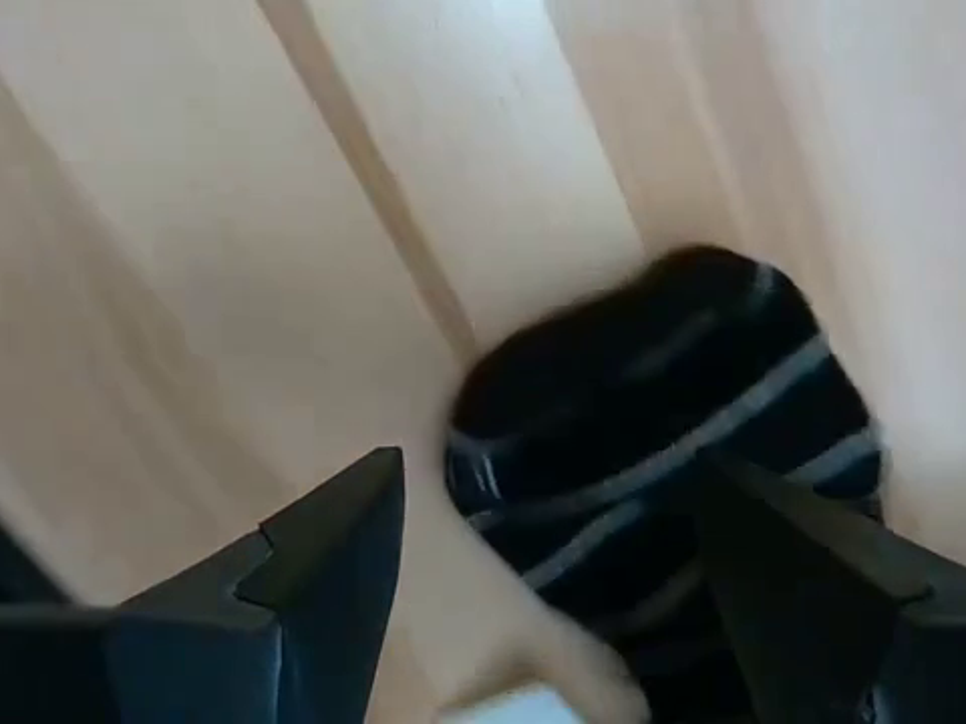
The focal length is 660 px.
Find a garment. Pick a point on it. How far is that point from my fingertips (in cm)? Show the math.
Where the fingertips would meet: pixel (546, 475), depth ≈ 10.9 cm
Garment: pixel (683, 365), depth ≈ 12.2 cm
Forward = object depth - fingertip depth = 12.2 - 10.9 = 1.3 cm
Right of the fingertips ≈ 2.7 cm
Down from the fingertips ≈ -1.8 cm
Distance = √(forward² + right² + down²) = √(1.3² + 2.7² + (-1.8)²) = 3.5 cm
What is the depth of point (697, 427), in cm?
12.2
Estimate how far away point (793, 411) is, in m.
0.123
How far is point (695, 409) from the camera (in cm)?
12.1
